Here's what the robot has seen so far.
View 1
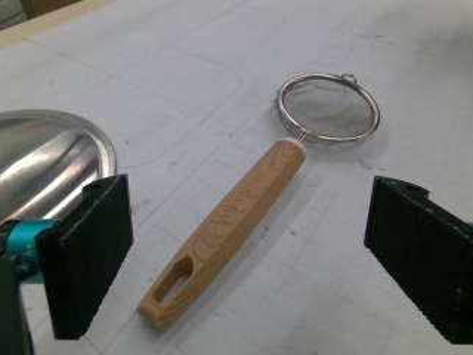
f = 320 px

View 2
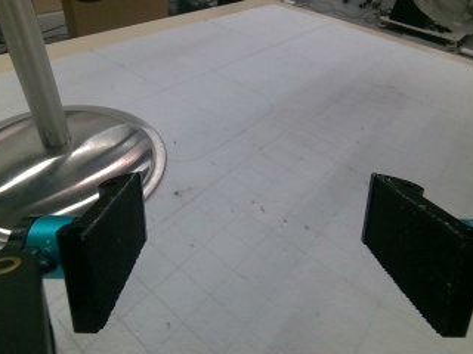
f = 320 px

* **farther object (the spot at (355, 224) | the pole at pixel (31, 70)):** the spot at (355, 224)
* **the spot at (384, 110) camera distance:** 350 mm
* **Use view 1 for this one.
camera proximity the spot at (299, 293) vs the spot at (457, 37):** the spot at (299, 293)
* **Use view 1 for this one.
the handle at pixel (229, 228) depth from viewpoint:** 150 mm
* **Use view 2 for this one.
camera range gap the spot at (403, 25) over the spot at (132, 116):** 2159 mm
